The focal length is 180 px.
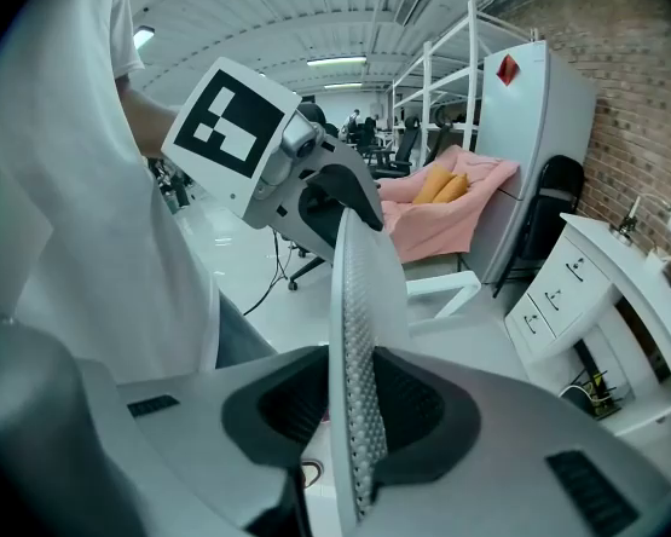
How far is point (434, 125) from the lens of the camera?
142.9 cm

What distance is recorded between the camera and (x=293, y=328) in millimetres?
1076

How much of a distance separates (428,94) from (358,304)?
245.3 cm

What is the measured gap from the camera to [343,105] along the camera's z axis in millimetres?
4100

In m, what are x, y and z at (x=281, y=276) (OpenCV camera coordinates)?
(-0.430, 0.063, 1.432)

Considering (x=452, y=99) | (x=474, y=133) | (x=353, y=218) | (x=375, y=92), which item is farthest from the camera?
(x=375, y=92)

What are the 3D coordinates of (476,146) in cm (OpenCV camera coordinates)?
(94.9, -83.2, 87.6)

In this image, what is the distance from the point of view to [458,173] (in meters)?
0.947

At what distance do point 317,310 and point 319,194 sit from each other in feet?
2.591

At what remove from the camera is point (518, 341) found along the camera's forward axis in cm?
71.0

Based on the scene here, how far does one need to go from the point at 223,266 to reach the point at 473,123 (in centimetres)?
239.4

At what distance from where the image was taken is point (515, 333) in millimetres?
738

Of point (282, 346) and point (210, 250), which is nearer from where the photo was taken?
point (282, 346)

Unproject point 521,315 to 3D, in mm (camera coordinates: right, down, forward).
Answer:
(1019, 279, 704)

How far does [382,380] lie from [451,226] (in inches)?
39.38

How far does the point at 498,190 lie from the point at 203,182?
1281 mm

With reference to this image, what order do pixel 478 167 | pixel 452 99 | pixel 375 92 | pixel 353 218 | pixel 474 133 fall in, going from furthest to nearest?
pixel 375 92, pixel 452 99, pixel 474 133, pixel 478 167, pixel 353 218

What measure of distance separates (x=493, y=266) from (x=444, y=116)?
1242 millimetres

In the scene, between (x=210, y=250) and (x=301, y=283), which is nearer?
(x=301, y=283)

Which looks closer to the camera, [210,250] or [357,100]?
[210,250]

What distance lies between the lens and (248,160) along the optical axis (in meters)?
0.106

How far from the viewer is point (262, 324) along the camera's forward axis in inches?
44.09

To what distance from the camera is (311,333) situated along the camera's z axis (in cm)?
103.7
